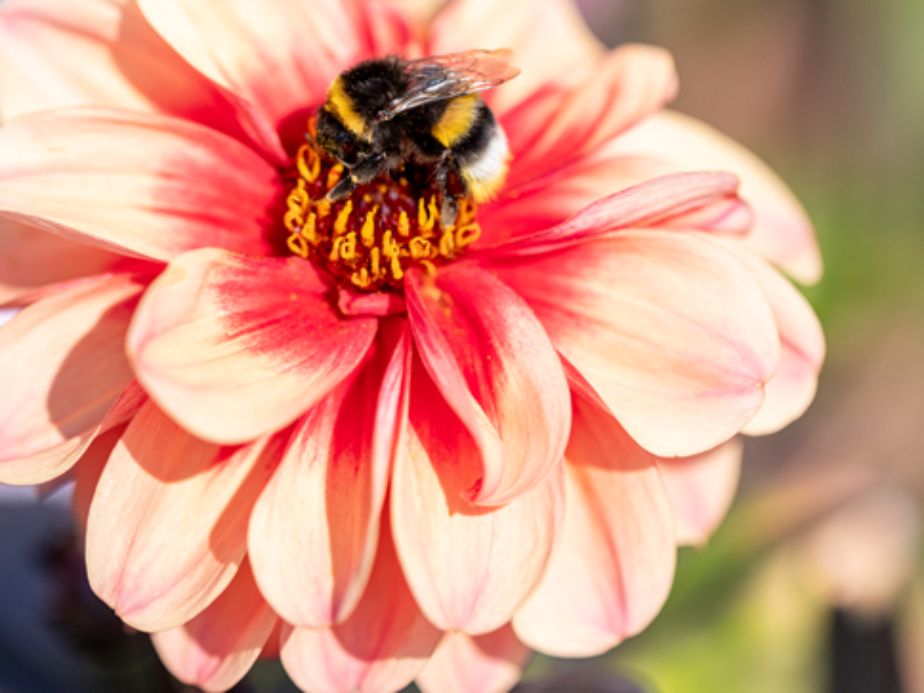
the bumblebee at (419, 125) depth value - 0.17 m
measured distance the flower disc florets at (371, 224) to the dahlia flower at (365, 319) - 0.01 m
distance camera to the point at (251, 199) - 0.17 m
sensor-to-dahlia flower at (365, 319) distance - 0.16 m
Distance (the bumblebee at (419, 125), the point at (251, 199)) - 0.02 m
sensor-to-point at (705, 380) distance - 0.15 m
